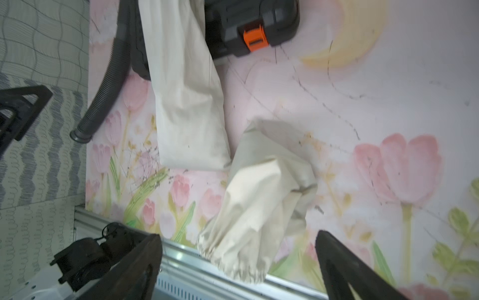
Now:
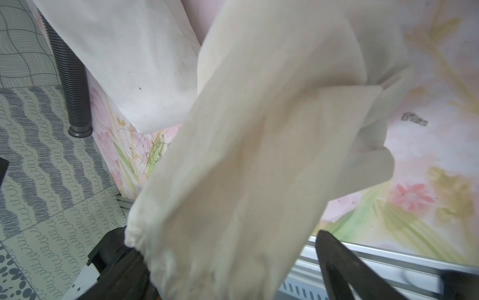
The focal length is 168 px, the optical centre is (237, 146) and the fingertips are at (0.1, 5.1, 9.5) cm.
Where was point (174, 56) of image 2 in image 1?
[214, 138]
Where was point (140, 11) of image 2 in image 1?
[206, 112]
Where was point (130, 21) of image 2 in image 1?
[199, 115]
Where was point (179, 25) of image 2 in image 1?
[221, 123]
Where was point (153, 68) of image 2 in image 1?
[201, 140]
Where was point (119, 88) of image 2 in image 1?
[176, 142]
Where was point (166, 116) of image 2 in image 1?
[193, 165]
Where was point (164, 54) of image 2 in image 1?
[209, 136]
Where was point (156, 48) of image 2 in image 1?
[207, 132]
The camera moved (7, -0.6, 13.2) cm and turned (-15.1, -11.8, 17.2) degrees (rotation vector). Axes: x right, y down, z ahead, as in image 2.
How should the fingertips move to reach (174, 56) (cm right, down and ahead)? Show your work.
Same point in image 1: (214, 138)
Lens distortion: small
Corrected for the turn = (214, 138) rotated by (15.1, 11.8, -17.2) degrees = (240, 95)
Shift in x = 240 - 174 = 66 px
Pixels from centre = 240 - 237 = 3 px
Depth = (focal length * move right - pixels from centre * move ahead) / shift = (168 * 7 - 3 * 13.2) / 66 = (1176 - 39.6) / 66 = 1136.4 / 66 = 17.2 cm
Right of the camera ≈ -6.5 cm
Down from the camera ≈ -8.6 cm
Offset = (right, down, depth) - fingertips = (-6.5, -8.6, 17.2) - (0.1, 5.1, 9.5) = (-6.6, -13.7, 7.7) cm
If I closed now, would that point be between the fingertips? no
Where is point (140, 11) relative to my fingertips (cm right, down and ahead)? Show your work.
Same point in image 1: (206, 112)
Lens distortion: small
Corrected for the turn = (206, 112) rotated by (15.1, 11.8, -17.2) degrees = (223, 71)
Shift in x = 223 - 140 = 83 px
Pixels from centre = 223 - 237 = -14 px
Depth = (focal length * move right - pixels from centre * move ahead) / shift = (168 * 7 - (-14) * 13.2) / 83 = (1176 - (-184.8)) / 83 = 1360.8 / 83 = 16.4 cm
Right of the camera ≈ -9.5 cm
Down from the camera ≈ -12.3 cm
Offset = (right, down, depth) - fingertips = (-9.5, -12.3, 16.4) - (0.1, 5.1, 9.5) = (-9.6, -17.4, 6.9) cm
If I closed now, would that point be between the fingertips? no
